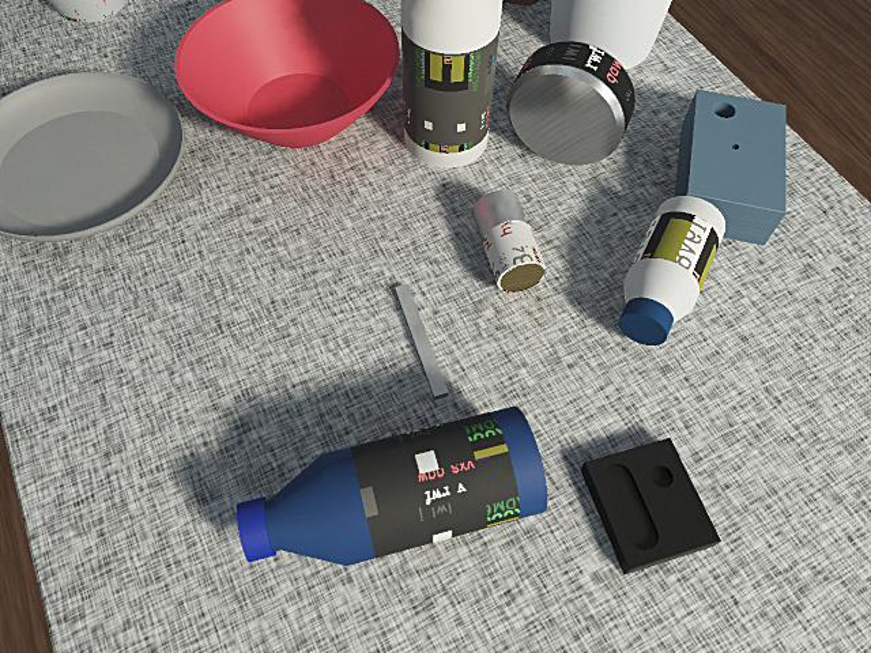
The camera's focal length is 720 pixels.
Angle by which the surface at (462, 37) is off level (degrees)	90
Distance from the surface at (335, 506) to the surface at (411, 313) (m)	0.154
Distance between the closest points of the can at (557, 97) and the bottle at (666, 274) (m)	0.053
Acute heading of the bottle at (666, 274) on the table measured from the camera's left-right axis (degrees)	62
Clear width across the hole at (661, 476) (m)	0.013
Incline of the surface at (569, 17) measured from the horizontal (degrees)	87
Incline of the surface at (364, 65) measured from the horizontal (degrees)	52
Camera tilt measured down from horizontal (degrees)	59
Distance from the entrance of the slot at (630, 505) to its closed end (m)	0.004
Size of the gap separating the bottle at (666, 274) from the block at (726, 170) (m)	0.010
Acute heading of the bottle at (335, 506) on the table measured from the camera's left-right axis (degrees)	15
